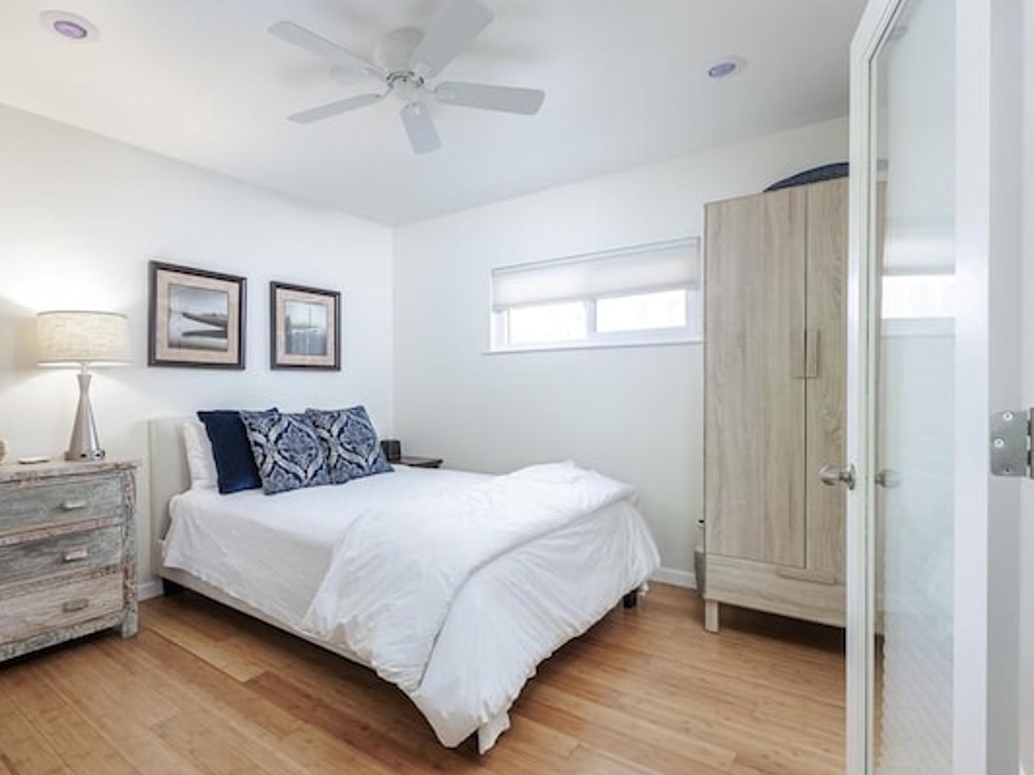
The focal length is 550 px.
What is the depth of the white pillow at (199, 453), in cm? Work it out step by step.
Endpoints: (193, 418), (205, 489)
Actual size ≈ 40.1 cm
Size in the image = √((205 − 193)² + (489 − 418)²) = 72 px
Depth = focal length × actual size ÷ size in the image = 550 × 40.1 ÷ 72 = 306.3 cm
